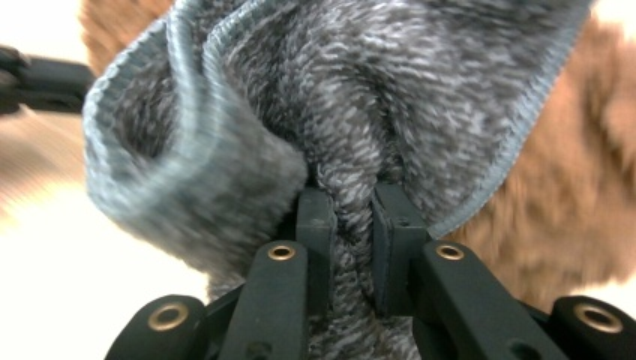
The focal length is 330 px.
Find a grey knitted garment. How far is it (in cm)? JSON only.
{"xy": [263, 93], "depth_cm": 9.1}
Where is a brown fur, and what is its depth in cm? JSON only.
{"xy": [566, 224], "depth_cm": 10.7}
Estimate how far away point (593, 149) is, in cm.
11.1
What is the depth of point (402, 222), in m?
0.077
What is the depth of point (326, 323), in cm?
8.7
